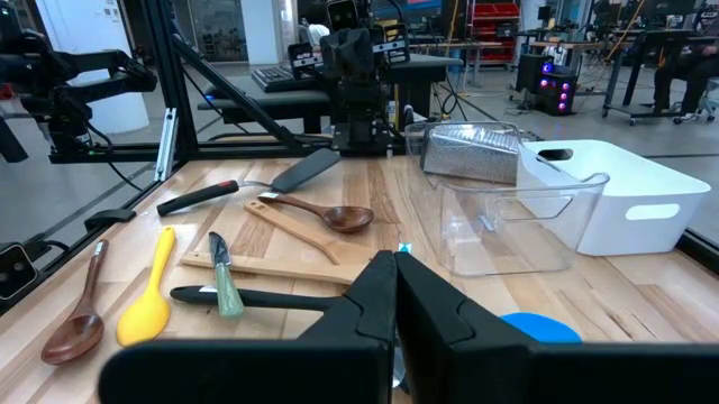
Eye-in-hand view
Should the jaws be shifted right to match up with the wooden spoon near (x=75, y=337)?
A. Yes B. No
B.
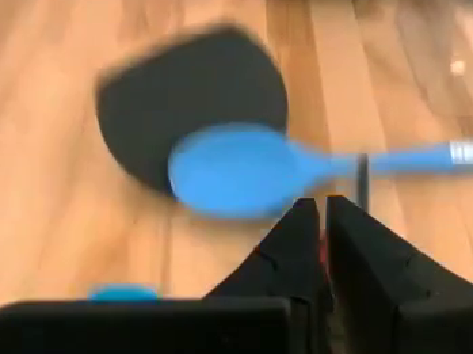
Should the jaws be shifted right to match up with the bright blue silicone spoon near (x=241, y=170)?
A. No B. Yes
A.
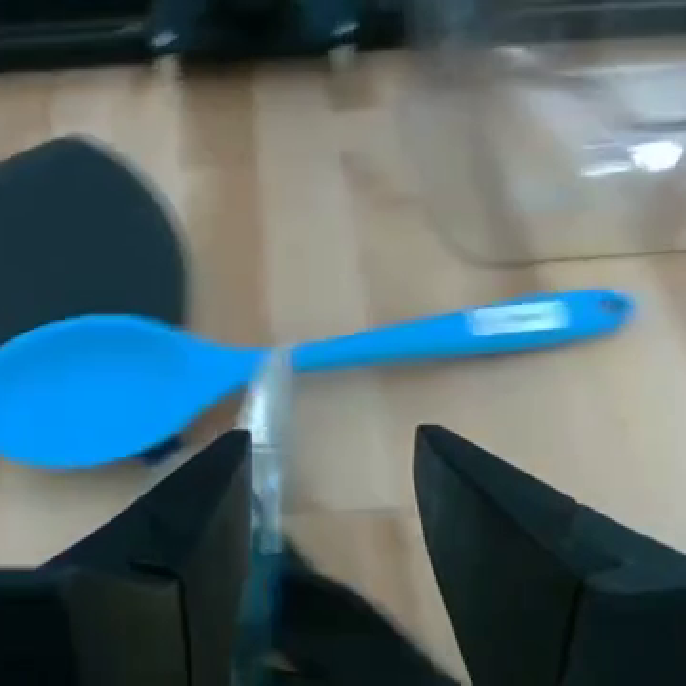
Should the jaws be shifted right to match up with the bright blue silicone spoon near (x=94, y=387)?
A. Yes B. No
B.
